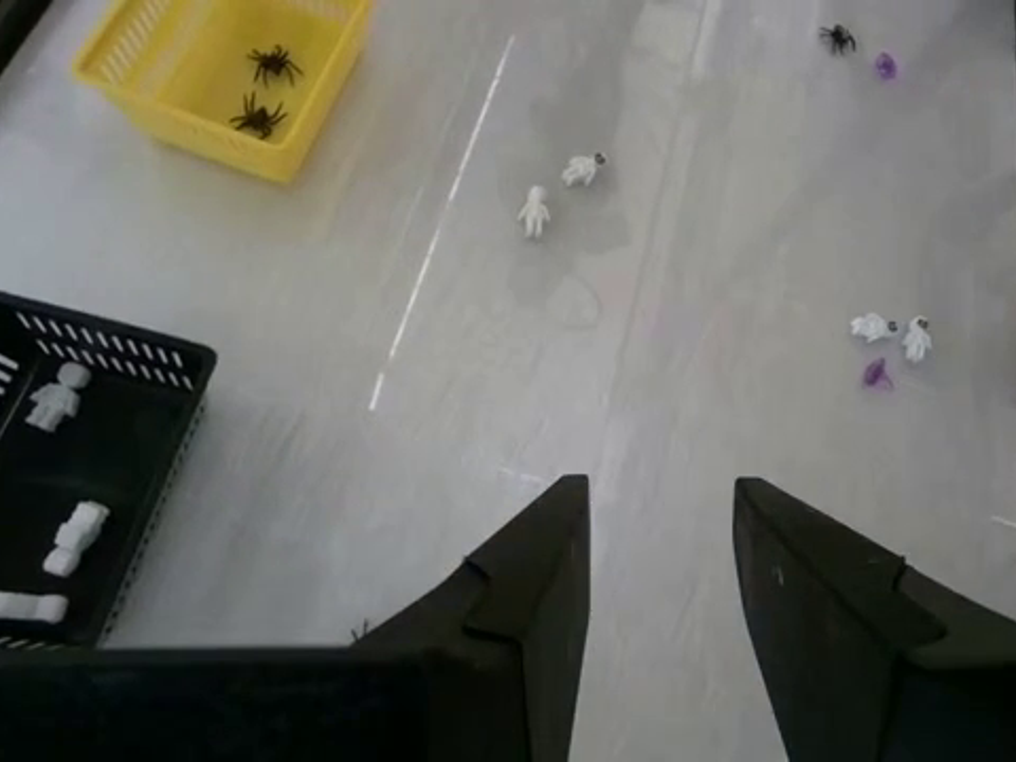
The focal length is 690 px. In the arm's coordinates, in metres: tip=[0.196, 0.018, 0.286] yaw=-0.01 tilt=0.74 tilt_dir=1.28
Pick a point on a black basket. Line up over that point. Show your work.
Black basket: at (7, 475)
Spot straight below the gripper: (490, 602)
Error right in the image ≈ -0.238 m
Error up in the image ≈ 0.054 m
Image right, in the arm's axes = (cos(yaw), sin(yaw)) = (cos(-0.01), sin(-0.01)) = (1.000, -0.010)
Image up, in the arm's axes = (-sin(yaw), cos(yaw)) = (0.010, 1.000)
Move = error right · image right + error up · image up = -0.238 · (1.000, -0.010) + 0.054 · (0.010, 1.000) = (-0.237, 0.056) m
New position = tip + move = (0.196, 0.018) + (-0.237, 0.056) = (-0.041, 0.074) m
Distance to move = √((-0.237)² + 0.056²) = 0.244 m
Lined up to begin with (within 0.02 m)? 0.244 ≥ 0.02, so no
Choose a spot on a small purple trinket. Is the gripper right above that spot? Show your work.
Small purple trinket: at (877, 371)
Spot straight below the gripper: (490, 602)
Error right in the image ≈ 0.264 m
Error up in the image ≈ 0.161 m
Image right, in the arm's axes = (cos(yaw), sin(yaw)) = (cos(-0.01), sin(-0.01)) = (1.000, -0.010)
Image up, in the arm's axes = (-sin(yaw), cos(yaw)) = (0.010, 1.000)
Move = error right · image right + error up · image up = 0.264 · (1.000, -0.010) + 0.161 · (0.010, 1.000) = (0.266, 0.158) m
New position = tip + move = (0.196, 0.018) + (0.266, 0.158) = (0.462, 0.176) m
Distance to move = √(0.266² + 0.158²) = 0.309 m
Lined up (within 0.02 m)? 0.309 ≥ 0.02, so no
